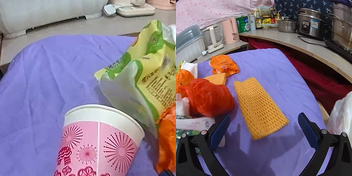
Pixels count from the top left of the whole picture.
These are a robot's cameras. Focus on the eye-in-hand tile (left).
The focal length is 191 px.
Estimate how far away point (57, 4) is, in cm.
48.3
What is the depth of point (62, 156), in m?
0.16
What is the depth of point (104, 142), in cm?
15.6
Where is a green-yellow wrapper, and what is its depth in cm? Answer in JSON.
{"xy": [142, 73], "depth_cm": 17.4}
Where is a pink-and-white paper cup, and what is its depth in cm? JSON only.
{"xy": [97, 157], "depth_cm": 14.8}
